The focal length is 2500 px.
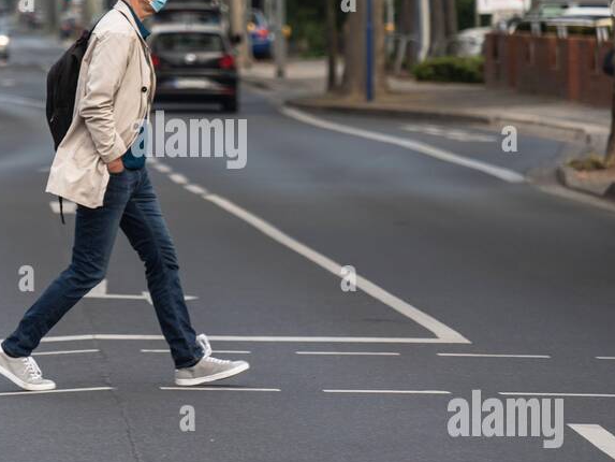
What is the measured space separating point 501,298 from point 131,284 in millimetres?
2644

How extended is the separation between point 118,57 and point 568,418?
245cm

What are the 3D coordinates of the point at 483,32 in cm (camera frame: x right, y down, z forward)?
(478, -538, 6822)

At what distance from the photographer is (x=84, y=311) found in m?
14.9

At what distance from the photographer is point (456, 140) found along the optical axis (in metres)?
36.9

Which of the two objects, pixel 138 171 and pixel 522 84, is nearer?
pixel 138 171

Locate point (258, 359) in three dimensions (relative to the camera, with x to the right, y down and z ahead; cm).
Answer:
(-24, 63, 1235)

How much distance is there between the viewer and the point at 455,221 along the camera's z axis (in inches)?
862

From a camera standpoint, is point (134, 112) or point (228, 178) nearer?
point (134, 112)

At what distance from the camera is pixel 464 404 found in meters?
10.8

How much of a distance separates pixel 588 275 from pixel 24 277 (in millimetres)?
3826

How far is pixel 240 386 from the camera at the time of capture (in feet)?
37.2

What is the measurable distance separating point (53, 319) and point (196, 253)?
7437 mm

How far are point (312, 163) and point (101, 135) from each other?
66.1ft

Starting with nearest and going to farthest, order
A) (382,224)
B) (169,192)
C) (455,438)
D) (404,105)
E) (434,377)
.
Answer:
(455,438), (434,377), (382,224), (169,192), (404,105)

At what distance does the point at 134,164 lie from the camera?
10.9 m

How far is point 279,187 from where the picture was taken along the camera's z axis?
2639 cm

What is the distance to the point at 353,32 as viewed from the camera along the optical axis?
47.7 m

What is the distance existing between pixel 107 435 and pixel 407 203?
47.0ft

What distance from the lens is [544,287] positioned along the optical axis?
1622 centimetres

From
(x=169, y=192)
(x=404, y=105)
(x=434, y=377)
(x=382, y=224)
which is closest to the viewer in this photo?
(x=434, y=377)

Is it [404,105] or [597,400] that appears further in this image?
[404,105]

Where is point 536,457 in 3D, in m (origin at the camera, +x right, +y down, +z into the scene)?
(0.85, 0.84, 9.42)
